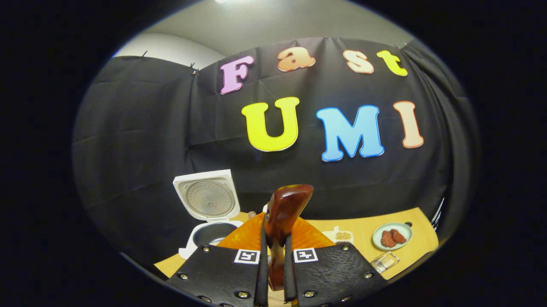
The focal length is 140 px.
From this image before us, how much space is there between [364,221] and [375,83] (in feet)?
2.819

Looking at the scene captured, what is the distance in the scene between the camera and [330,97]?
61.9 cm

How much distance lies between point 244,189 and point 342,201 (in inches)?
23.53

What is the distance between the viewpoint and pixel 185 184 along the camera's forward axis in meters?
0.400

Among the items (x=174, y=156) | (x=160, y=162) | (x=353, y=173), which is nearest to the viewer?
(x=353, y=173)

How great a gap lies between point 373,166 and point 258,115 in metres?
0.702

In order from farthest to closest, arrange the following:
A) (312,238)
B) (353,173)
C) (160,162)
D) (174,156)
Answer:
(174,156) → (160,162) → (353,173) → (312,238)

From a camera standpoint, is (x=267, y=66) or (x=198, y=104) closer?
(x=267, y=66)

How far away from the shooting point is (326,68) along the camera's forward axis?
589mm

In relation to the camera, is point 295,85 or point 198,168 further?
point 198,168

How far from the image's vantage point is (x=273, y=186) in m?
0.777

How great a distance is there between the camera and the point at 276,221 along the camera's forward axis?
8.4 cm

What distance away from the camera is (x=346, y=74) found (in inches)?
21.98

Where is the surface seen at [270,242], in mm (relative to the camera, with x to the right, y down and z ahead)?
(-3, 80, 91)

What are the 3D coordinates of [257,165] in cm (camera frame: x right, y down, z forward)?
(-9.7, 5.9, 79.1)

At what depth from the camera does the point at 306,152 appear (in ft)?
2.297

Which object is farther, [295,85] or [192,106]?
[192,106]

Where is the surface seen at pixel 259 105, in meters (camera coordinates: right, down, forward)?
(-0.081, -0.318, 0.713)

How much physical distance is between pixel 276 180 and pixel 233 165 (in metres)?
0.291

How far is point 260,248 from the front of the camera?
0.073m

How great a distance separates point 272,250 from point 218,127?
2.801 feet

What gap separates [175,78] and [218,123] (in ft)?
2.233

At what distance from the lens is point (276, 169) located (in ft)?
2.502
